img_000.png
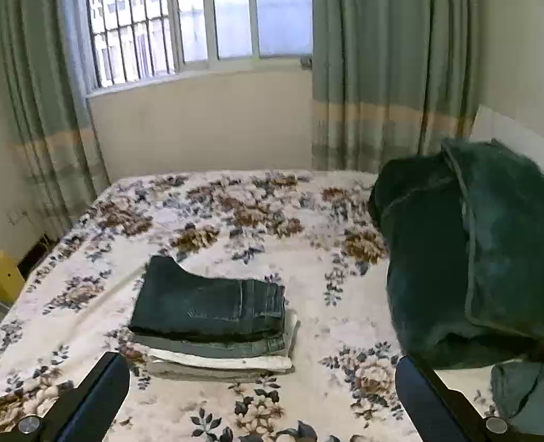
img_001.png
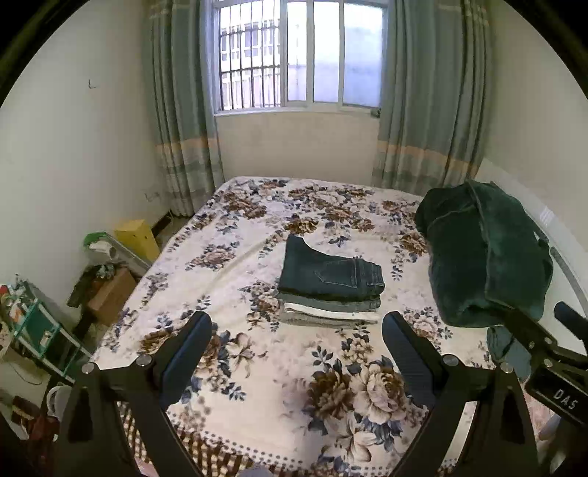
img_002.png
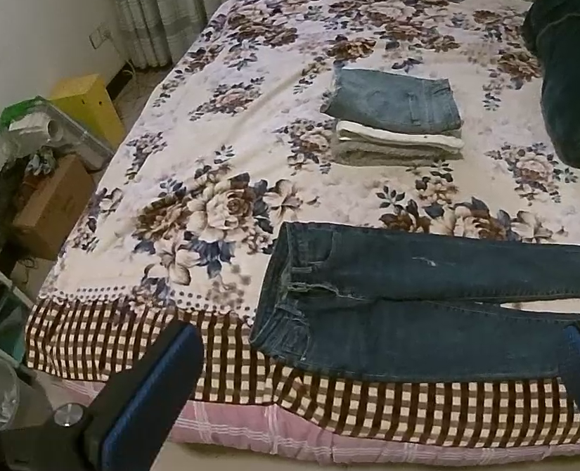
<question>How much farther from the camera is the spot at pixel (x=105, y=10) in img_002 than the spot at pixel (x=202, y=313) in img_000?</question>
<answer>1.45m.</answer>
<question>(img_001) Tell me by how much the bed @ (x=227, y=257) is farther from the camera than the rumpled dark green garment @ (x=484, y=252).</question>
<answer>0.34m.</answer>
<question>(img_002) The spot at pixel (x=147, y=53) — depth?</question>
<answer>2.30m.</answer>
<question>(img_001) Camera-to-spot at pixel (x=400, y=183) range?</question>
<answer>1.57m.</answer>
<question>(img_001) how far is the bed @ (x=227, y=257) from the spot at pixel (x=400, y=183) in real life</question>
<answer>1.38m.</answer>
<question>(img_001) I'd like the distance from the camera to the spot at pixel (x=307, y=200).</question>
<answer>1.32m.</answer>
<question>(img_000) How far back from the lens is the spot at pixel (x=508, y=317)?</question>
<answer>0.50m.</answer>
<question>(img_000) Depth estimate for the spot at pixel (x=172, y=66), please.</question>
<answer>1.69m.</answer>
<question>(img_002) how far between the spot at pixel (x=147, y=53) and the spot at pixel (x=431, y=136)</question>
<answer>2.00m.</answer>
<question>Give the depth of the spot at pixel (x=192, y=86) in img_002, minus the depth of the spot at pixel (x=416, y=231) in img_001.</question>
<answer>0.27m.</answer>
